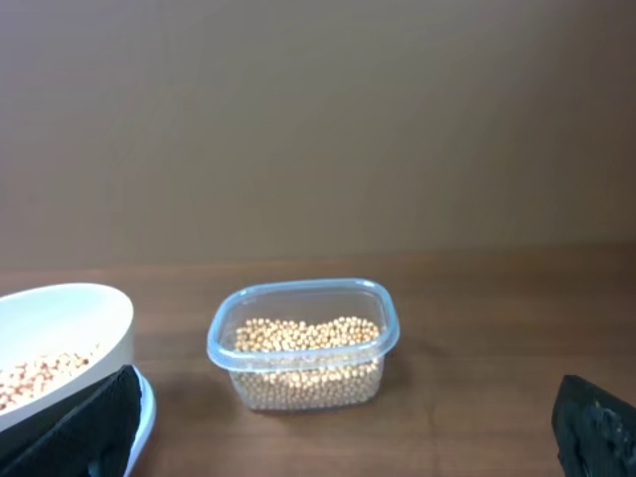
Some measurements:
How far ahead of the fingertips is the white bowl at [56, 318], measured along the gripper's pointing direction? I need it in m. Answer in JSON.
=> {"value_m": 0.245}
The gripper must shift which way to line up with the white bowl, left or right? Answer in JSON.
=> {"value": "left"}
